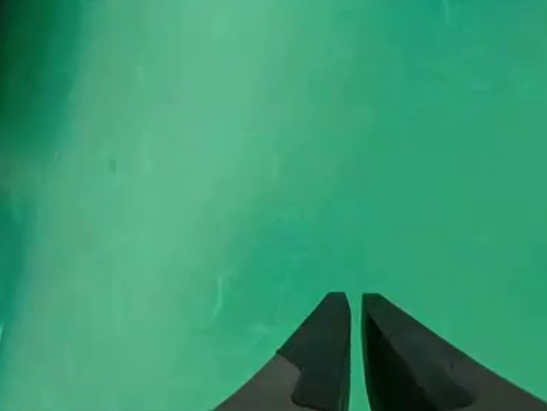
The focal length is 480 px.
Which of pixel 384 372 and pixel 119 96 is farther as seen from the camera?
pixel 119 96

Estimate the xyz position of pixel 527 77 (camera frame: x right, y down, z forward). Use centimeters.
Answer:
(14.1, -7.1, 25.5)

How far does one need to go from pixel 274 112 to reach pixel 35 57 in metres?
0.12

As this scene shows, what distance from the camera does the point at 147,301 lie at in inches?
9.48

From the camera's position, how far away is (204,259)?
24.3 cm

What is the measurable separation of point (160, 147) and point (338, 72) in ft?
0.33

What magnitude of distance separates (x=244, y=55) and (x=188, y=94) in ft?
0.12

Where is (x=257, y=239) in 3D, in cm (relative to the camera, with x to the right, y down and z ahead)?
(-0.8, 1.8, 24.5)

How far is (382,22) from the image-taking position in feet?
0.83

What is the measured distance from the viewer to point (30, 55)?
0.799 feet

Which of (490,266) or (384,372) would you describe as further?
(490,266)

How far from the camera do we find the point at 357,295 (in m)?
0.25

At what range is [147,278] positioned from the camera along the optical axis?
0.792ft

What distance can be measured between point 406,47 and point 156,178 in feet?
0.49

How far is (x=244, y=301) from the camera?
0.24 metres

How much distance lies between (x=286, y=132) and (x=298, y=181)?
0.03m

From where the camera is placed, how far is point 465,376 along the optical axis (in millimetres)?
63

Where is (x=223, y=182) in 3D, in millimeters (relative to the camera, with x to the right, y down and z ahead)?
(-25, -11, 246)

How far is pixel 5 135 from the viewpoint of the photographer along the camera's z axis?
24.1cm

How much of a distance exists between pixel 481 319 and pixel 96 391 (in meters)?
0.20
